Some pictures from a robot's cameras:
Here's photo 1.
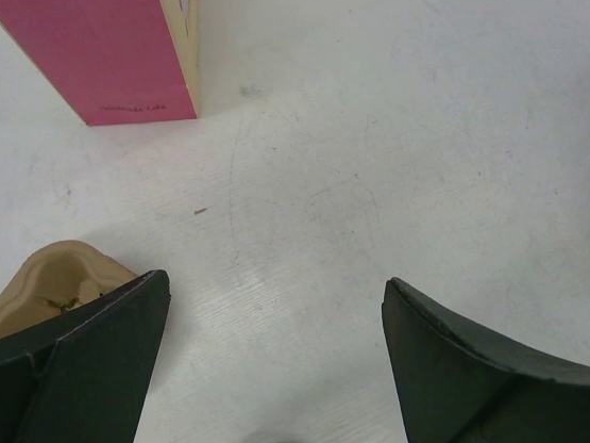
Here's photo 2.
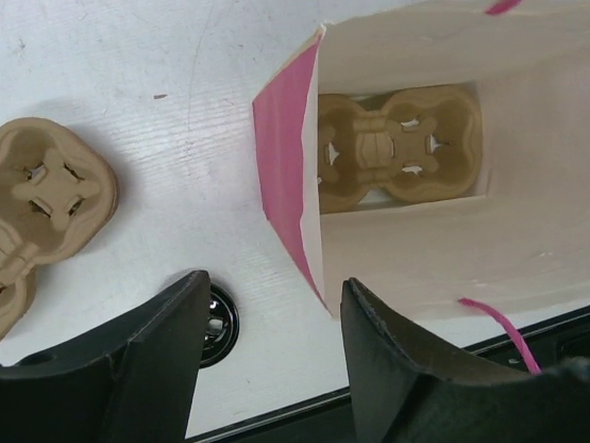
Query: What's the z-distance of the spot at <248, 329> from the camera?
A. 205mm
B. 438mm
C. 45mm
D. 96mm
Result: B.
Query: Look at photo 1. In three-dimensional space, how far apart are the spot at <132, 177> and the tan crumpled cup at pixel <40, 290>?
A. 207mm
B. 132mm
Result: B.
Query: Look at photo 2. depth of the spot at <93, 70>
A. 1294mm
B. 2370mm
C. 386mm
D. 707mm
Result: C.
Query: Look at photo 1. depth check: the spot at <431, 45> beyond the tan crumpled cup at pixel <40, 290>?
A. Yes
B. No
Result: A.
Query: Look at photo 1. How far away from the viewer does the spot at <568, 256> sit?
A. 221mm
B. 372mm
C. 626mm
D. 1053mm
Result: B.
